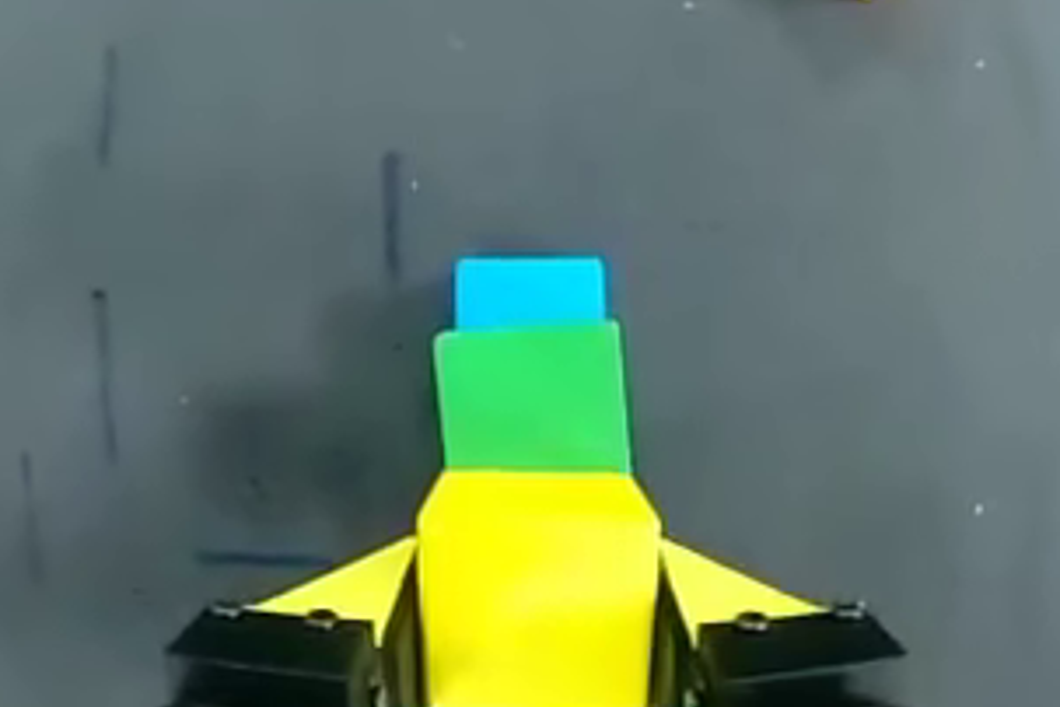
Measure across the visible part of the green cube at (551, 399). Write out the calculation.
True span ≈ 2.9 cm
Endpoints: (441, 407), (623, 395)
Apparent span = √((623 − 441)² + (407 − 395)²) = 182 px
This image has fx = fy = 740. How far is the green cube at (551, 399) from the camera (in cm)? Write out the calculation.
Depth = focal length × true span / apparent span = 740 × 2.9 / 182 = 11.8 cm
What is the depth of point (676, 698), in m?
0.079
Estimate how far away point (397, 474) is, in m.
0.174
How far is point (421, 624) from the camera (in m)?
0.094
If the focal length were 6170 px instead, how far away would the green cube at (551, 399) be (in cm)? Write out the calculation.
Depth = focal length × true span / apparent span = 6170 × 2.9 / 182 = 98.3 cm
